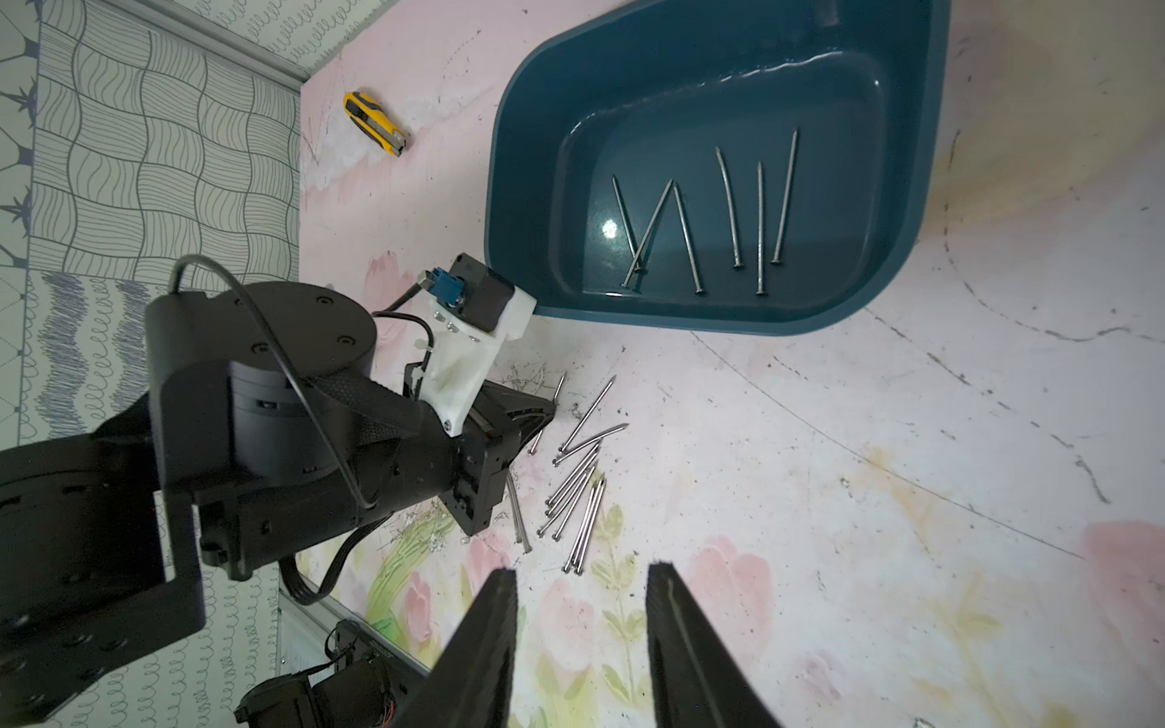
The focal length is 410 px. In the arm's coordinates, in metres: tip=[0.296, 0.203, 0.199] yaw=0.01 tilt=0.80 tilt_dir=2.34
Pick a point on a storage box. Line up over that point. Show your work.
Storage box: at (523, 189)
Spot straight below the gripper: (757, 469)
Gap right in the picture ≈ -0.150 m
Gap up in the picture ≈ 0.186 m
Picture right, in the arm's axes = (cos(yaw), sin(yaw)) = (cos(0.01), sin(0.01)) = (1.000, 0.010)
Picture up, in the arm's axes = (-sin(yaw), cos(yaw)) = (-0.010, 1.000)
Move = gap right × picture right + gap up × picture up = -0.150 × (1.000, 0.010) + 0.186 × (-0.010, 1.000) = (-0.152, 0.184) m
Target = tip + move = (0.296, 0.203) + (-0.152, 0.184) = (0.144, 0.387) m
Length of the move = √((-0.152)² + 0.184²) = 0.239 m
Lined up before moving (within 0.02 m)? 0.239 ≥ 0.02, so no
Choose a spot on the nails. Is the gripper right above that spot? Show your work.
Nails: at (583, 516)
Spot straight below the gripper: (757, 469)
Gap right in the picture ≈ -0.129 m
Gap up in the picture ≈ -0.049 m
Picture right, in the arm's axes = (cos(yaw), sin(yaw)) = (cos(0.01), sin(0.01)) = (1.000, 0.010)
Picture up, in the arm's axes = (-sin(yaw), cos(yaw)) = (-0.010, 1.000)
Move = gap right × picture right + gap up × picture up = -0.129 × (1.000, 0.010) + (-0.049) × (-0.010, 1.000) = (-0.129, -0.050) m
Target = tip + move = (0.296, 0.203) + (-0.129, -0.050) = (0.167, 0.153) m
Length of the move = √((-0.129)² + (-0.050)²) = 0.138 m
Lined up (within 0.02 m)? 0.138 ≥ 0.02, so no
